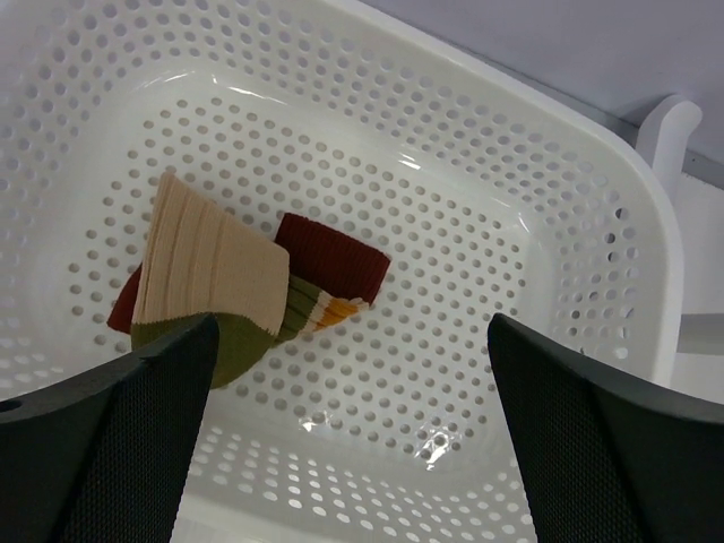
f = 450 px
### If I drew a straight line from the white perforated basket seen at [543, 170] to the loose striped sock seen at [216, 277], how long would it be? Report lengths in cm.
20.1 cm

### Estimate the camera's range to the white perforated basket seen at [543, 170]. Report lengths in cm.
26.9 cm

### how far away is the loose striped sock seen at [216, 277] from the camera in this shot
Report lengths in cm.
23.4 cm

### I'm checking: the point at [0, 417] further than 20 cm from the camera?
no

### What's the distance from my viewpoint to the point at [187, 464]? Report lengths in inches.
4.8 in

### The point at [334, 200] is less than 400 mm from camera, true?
yes

